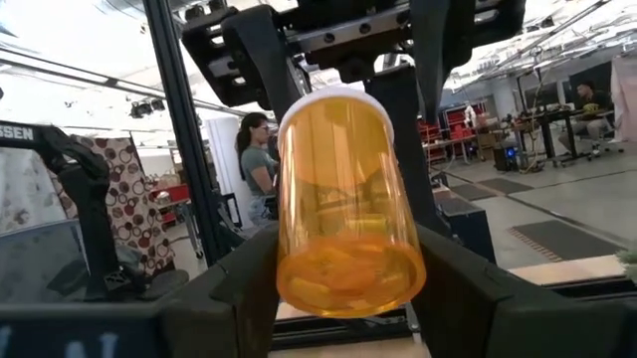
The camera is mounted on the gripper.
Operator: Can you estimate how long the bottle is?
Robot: 7.7cm
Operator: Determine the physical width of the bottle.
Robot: 3.9cm
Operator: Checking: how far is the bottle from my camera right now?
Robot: 8.6cm
